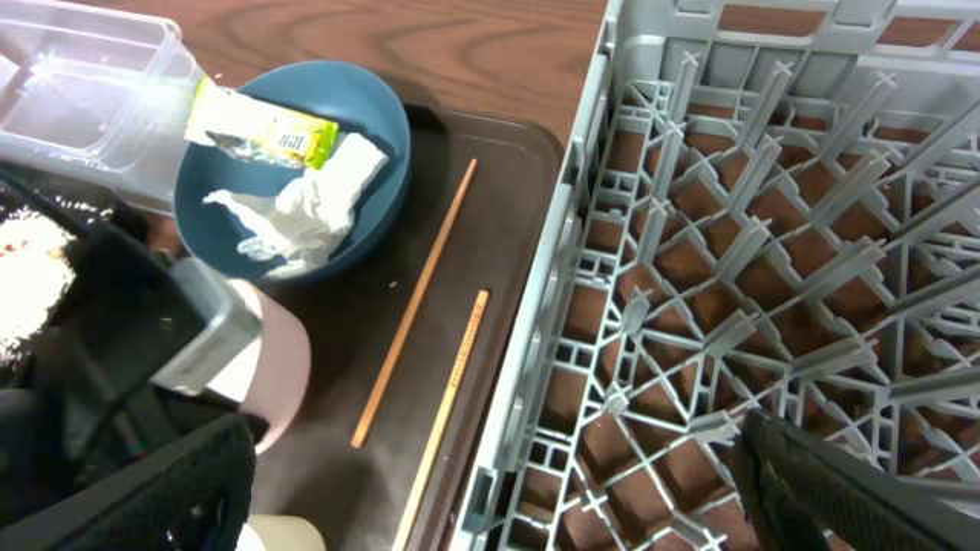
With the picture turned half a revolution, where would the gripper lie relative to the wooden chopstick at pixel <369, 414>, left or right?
left
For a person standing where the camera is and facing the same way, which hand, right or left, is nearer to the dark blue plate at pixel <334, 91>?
left
